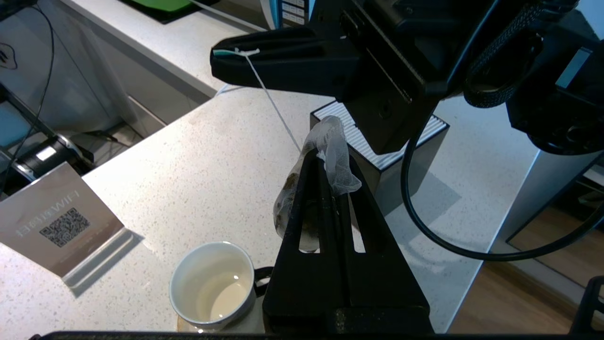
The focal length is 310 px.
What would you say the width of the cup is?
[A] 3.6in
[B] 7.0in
A
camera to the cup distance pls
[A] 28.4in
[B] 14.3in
B
